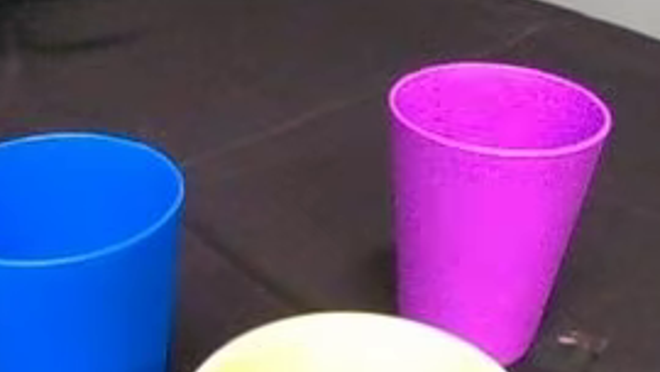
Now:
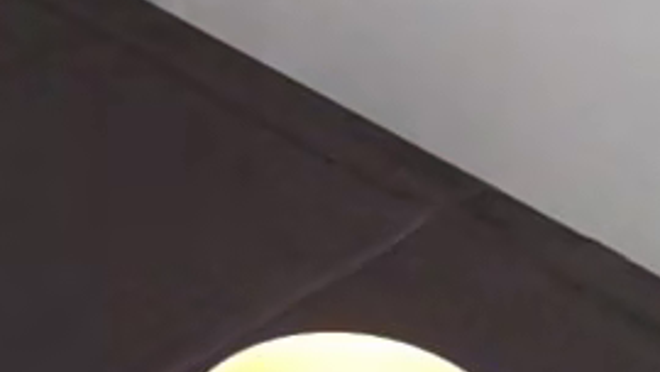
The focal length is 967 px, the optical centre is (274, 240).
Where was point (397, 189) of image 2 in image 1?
[509, 16]
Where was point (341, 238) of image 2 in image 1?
[466, 41]
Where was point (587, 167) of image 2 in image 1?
out of view
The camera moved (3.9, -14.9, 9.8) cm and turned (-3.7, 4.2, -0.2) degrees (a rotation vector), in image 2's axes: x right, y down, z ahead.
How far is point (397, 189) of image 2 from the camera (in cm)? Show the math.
Same point in image 1: (509, 16)
Lens distortion: small
Without the rotation = (509, 16) rotated by (3.7, -4.2, 0.2) degrees = (439, -46)
Shift in y = -46 - 189 = -235 px
Pixels from centre = -46 - 240 = -286 px
Depth = (focal length * move down - pixels from centre * move ahead) / shift = (967 * (-14.9) - (-286) * 9.8) / (-235) = (-14408.3 - (-2802.8)) / (-235) = -11605.5 / (-235) = 49.4 cm
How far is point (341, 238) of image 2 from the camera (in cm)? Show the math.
Same point in image 1: (466, 41)
Lens distortion: small
Without the rotation = (466, 41) rotated by (3.7, -4.2, 0.2) degrees = (396, -22)
Shift in y = -22 - 238 = -260 px
Pixels from centre = -22 - 240 = -262 px
Depth = (focal length * move down - pixels from centre * move ahead) / shift = (967 * (-14.9) - (-262) * 9.8) / (-260) = (-14408.3 - (-2567.6)) / (-260) = -11840.7 / (-260) = 45.5 cm
